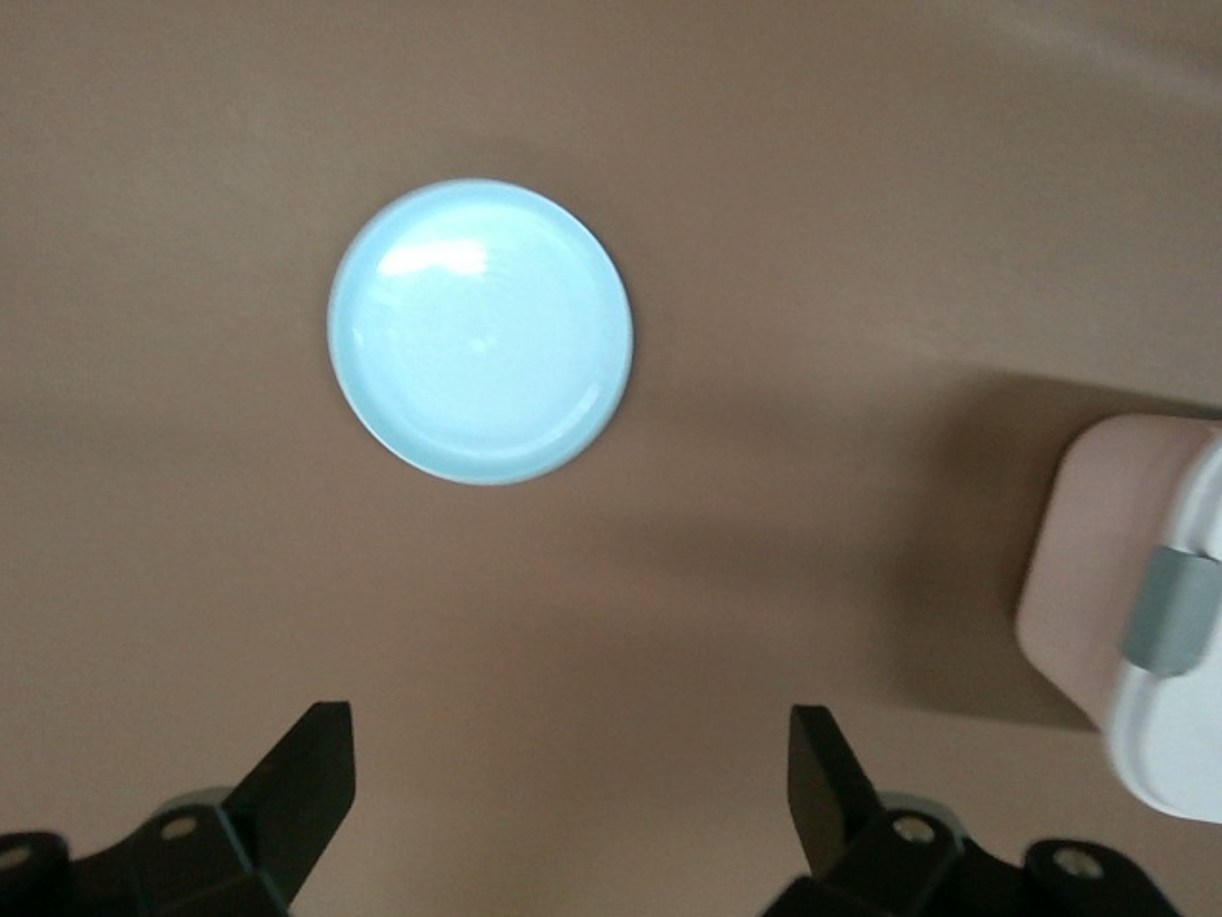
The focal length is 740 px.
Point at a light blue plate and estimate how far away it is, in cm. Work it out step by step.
Position in the image: (482, 319)
Opposite edges: (329, 332), (631, 332)
Size in the image = 631 - 329 = 302 px
Physical size: about 18.7 cm
Distance = focal length * physical size / size in the image = 740 * 18.7 / 302 = 45.8 cm
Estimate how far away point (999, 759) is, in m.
0.569
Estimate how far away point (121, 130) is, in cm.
43.9
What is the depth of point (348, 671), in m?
0.518
